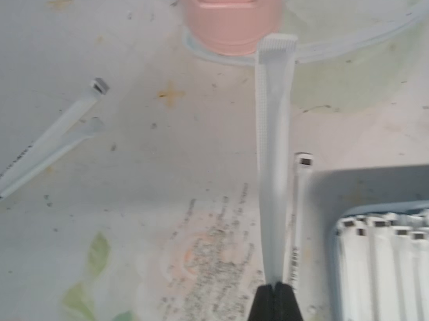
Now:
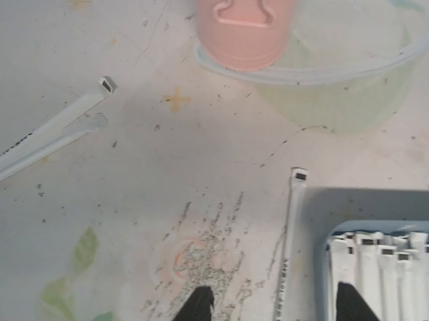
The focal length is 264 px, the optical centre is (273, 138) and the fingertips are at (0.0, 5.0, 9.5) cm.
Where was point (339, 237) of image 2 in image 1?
[349, 220]
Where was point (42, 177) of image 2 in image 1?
[47, 188]
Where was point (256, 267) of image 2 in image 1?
[266, 258]
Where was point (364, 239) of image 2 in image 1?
[377, 221]
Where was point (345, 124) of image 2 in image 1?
[350, 100]
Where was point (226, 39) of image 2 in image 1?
[212, 24]
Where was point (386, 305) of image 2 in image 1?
[402, 286]
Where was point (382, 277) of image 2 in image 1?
[396, 258]
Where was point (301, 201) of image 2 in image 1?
[308, 187]
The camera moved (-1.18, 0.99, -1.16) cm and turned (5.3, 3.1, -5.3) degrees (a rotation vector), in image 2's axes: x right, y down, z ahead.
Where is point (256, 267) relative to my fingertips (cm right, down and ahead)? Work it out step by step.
In image 1: (266, 258)
Lens distortion: small
Corrected for the turn = (266, 258) rotated by (-5.3, -3.1, 5.3) degrees = (238, 287)
Shift in y = 287 - 267 = 20 px
Pixels from centre = 287 - 138 = 149 px
Depth = (focal length · move down - pixels from centre · move ahead) / shift = (264 · 0.99 - 149 · (-1.16)) / 20 = (261.36 - (-172.84)) / 20 = 434.2 / 20 = 21.7 cm
Right of the camera ≈ -1.4 cm
Down from the camera ≈ 9.9 cm
From the fingertips = (right, down, depth) - fingertips = (-1.4, 9.9, 21.7) - (0.0, 5.0, 9.5) = (-1.4, 4.9, 12.2) cm
If I closed now, would that point be between the fingertips? no
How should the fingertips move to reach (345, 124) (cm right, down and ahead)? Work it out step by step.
In image 1: (350, 100)
Lens distortion: small
Corrected for the turn = (350, 100) rotated by (-5.3, -3.1, 5.3) degrees = (336, 131)
Shift in x = 336 - 345 = -9 px, too small to triangulate
Depth by eye ≈ 26.3 cm
Right of the camera = (x - centre x) · depth / focal length = (345 - 273) · 26.3 / 264 = 7.2 cm
Down from the camera = (y - centre y) · depth / focal length = (124 - 138) · 26.3 / 264 = -1.4 cm
From the fingertips = (right, down, depth) - fingertips = (7.2, -1.4, 26.3) - (0.0, 5.0, 9.5) = (7.2, -6.4, 16.8) cm
If I closed now, would that point be between the fingertips? no
